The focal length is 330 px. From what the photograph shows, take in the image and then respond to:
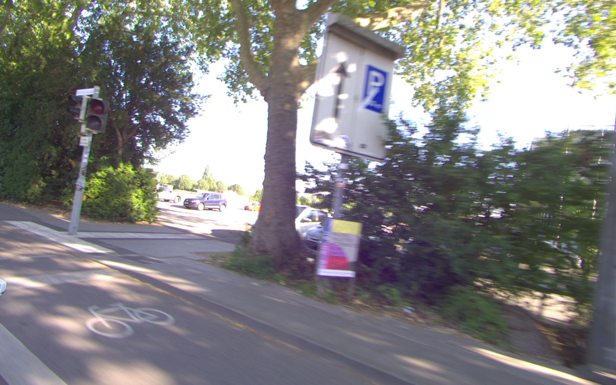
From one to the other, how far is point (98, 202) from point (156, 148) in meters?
2.60

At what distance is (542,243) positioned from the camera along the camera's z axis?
17.3 ft

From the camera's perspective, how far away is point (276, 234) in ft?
20.9

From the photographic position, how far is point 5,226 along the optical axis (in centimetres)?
808

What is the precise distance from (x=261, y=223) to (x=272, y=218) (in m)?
0.32

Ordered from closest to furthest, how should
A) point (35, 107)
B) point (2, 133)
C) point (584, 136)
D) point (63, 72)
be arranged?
point (584, 136) → point (63, 72) → point (35, 107) → point (2, 133)

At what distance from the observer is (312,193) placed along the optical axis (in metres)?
6.22

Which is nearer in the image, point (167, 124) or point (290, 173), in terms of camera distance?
point (290, 173)

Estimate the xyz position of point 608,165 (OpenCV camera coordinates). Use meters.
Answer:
(4.67, -0.40, 5.01)

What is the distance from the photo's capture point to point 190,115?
37.3 ft

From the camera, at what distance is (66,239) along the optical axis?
294 inches

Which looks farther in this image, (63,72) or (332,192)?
(63,72)

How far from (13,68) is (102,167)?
5.84m

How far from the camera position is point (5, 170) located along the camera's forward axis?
40.6 ft

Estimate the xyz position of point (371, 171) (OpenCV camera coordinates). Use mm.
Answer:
(1472, -455, 7495)

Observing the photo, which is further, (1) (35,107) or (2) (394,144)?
(1) (35,107)

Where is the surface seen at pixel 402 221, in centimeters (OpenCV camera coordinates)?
(155, 45, 533)

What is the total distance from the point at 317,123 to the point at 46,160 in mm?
10995

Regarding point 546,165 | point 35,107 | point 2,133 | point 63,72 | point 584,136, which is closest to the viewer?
point 546,165

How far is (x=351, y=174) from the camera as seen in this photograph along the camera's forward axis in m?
6.10

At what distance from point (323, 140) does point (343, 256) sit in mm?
1762

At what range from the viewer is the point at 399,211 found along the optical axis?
18.2 ft

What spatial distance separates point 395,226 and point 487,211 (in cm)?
159
